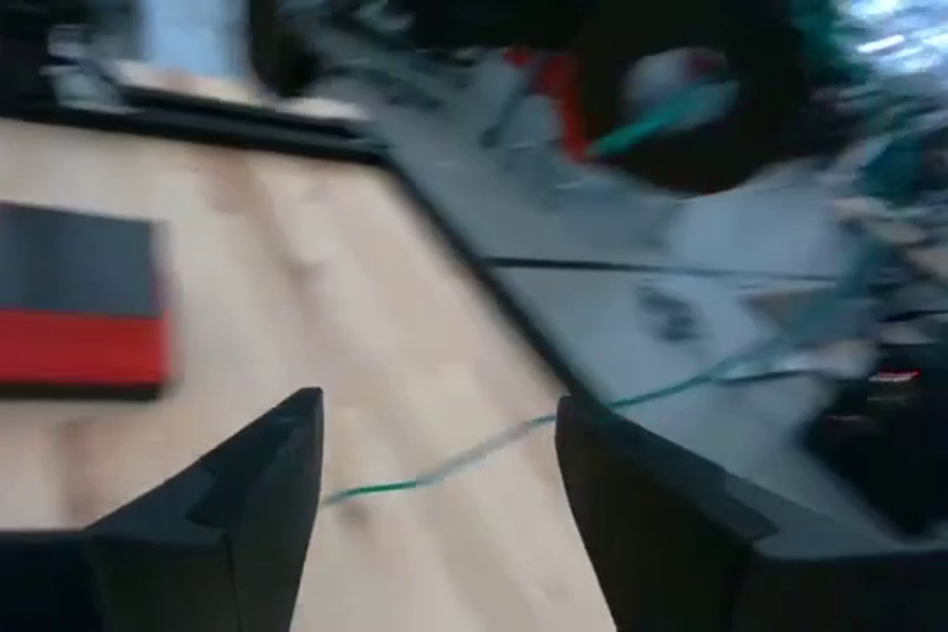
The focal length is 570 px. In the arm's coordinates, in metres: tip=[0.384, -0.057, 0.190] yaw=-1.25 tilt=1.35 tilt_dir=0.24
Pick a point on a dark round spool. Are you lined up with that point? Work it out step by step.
Dark round spool: at (697, 160)
Going straight down, the gripper lands: below the picture
Error right in the picture ≈ 0.069 m
Error up in the picture ≈ 0.084 m
Picture right, in the arm's axes = (cos(yaw), sin(yaw)) = (cos(-1.25), sin(-1.25)) = (0.315, -0.949)
Picture up, in the arm's axes = (-sin(yaw), cos(yaw)) = (0.949, 0.315)
Move = error right · picture right + error up · picture up = 0.069 · (0.315, -0.949) + 0.084 · (0.949, 0.315) = (0.101, -0.039) m
Target = tip + move = (0.384, -0.057) + (0.101, -0.039) = (0.485, -0.096) m
Length of the move = √(0.101² + (-0.039)²) = 0.108 m
Lined up (within 0.02 m)? 0.108 ≥ 0.02, so no
